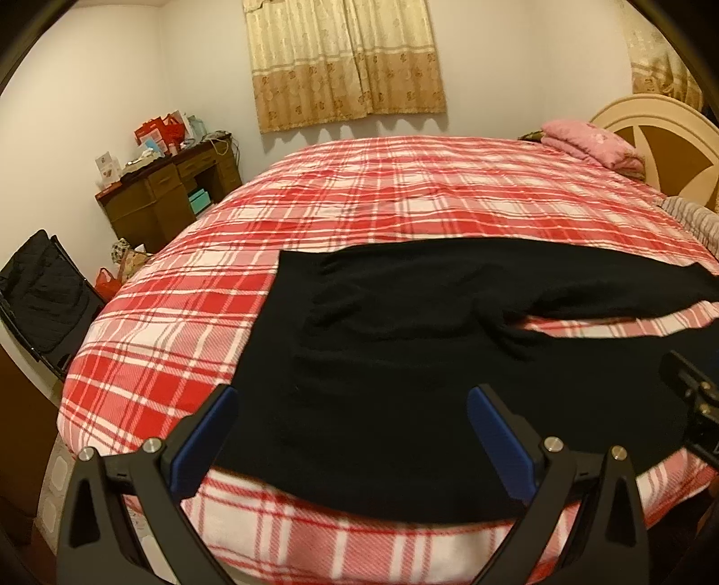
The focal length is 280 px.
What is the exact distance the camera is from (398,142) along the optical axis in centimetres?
100.9

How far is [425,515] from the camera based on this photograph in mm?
128

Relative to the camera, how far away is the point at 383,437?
16.8cm

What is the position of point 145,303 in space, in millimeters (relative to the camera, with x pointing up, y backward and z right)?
(3, -302, -284)

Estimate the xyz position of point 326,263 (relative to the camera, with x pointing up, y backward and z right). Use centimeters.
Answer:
(5.0, -32.8, -2.9)

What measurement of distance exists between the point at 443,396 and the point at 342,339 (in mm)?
98

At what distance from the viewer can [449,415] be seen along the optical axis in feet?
0.56

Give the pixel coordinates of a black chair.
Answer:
(45, 297)

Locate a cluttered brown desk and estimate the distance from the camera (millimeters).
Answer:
(171, 194), 1366 millimeters

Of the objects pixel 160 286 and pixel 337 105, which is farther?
pixel 337 105

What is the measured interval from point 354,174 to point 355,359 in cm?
56.9

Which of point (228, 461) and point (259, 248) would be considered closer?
point (228, 461)

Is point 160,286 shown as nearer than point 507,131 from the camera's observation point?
Yes

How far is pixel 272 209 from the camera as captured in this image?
498 mm

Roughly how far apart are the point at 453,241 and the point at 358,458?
284mm

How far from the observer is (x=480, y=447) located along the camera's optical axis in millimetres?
150

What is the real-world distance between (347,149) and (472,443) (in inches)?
43.24

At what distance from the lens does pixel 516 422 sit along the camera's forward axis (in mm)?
74

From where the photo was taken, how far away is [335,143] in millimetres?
1179
